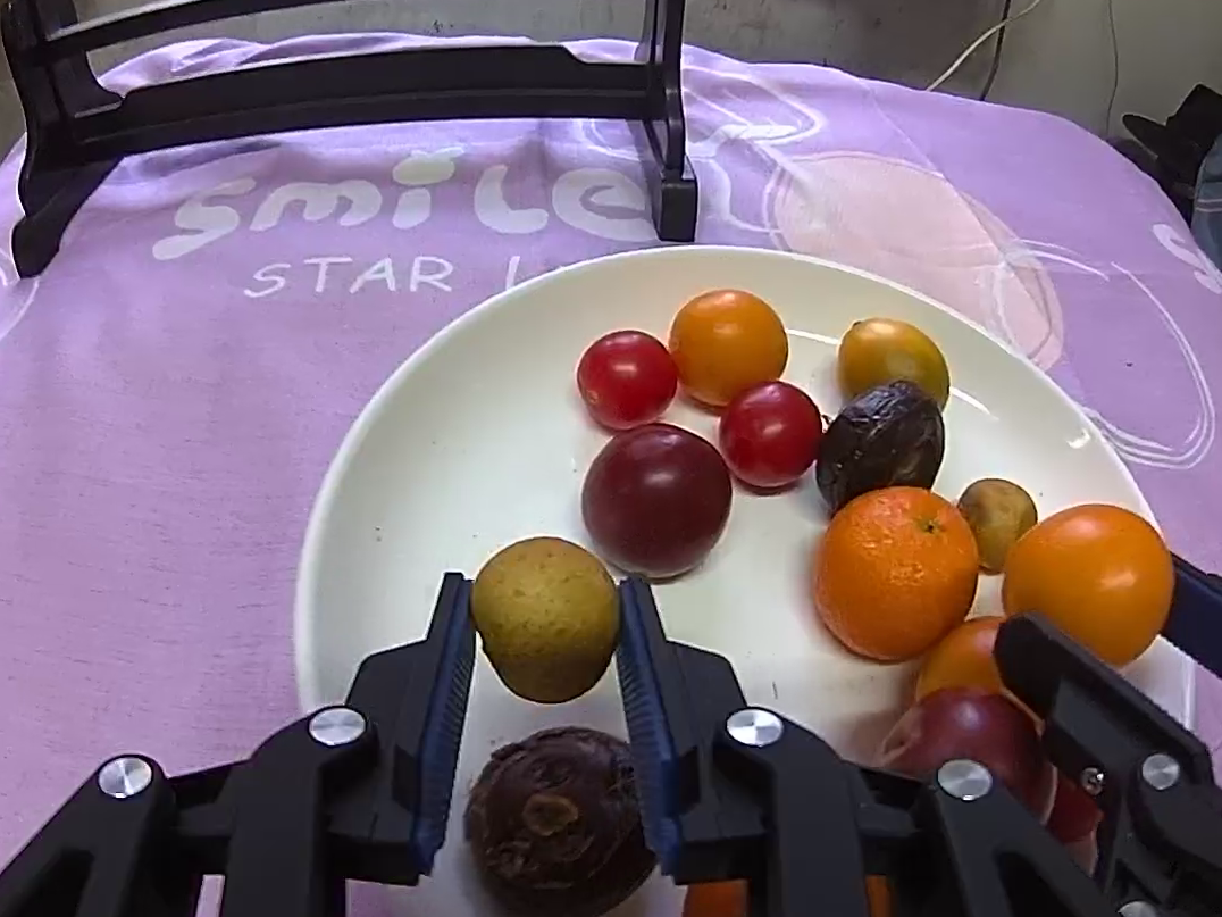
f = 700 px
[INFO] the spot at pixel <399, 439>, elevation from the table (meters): 0.023
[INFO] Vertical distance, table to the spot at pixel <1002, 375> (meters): 0.019
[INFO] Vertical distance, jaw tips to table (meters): 0.048
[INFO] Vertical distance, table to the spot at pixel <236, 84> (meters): 0.044
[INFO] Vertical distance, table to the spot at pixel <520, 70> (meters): 0.039
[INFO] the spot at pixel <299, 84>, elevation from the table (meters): 0.039
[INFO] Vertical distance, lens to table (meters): 0.170
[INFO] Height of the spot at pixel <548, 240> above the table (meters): 0.000
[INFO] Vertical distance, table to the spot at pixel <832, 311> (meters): 0.016
